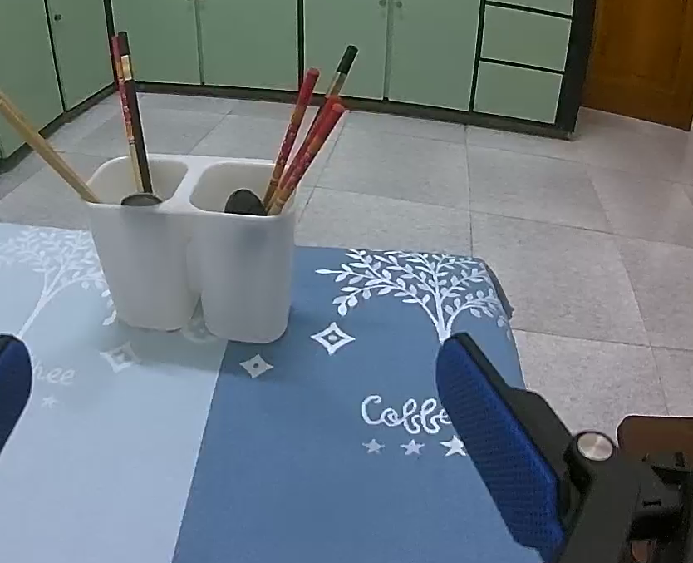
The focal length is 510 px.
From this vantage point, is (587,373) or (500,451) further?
(587,373)

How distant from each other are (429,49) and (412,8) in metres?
0.178

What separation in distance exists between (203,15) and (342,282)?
76.29 inches

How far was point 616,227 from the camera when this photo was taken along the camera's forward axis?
4.987ft

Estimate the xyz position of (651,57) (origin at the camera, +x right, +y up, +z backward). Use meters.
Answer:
(1.679, 1.048, -2.150)

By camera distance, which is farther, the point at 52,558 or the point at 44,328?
the point at 44,328

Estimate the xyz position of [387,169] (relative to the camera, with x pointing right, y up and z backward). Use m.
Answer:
(0.145, 0.374, -1.701)

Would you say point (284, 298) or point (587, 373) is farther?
point (587, 373)

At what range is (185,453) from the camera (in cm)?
31.0

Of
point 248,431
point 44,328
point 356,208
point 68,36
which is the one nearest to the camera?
point 248,431

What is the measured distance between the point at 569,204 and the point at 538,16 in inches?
29.55

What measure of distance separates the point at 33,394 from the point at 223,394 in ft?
0.473

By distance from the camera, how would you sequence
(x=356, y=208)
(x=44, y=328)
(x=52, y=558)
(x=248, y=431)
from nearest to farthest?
(x=52, y=558) < (x=248, y=431) < (x=44, y=328) < (x=356, y=208)

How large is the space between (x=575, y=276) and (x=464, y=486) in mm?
1165

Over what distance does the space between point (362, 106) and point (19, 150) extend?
1.445m

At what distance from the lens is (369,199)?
1539mm

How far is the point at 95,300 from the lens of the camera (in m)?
0.405

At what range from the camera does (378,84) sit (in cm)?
200.3

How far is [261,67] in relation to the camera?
6.685ft

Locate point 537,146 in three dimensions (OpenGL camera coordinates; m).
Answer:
(0.798, 0.509, -1.931)

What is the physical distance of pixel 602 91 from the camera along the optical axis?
2.324m

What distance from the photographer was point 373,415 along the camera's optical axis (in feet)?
1.148

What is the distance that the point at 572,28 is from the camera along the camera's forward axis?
169.7 centimetres
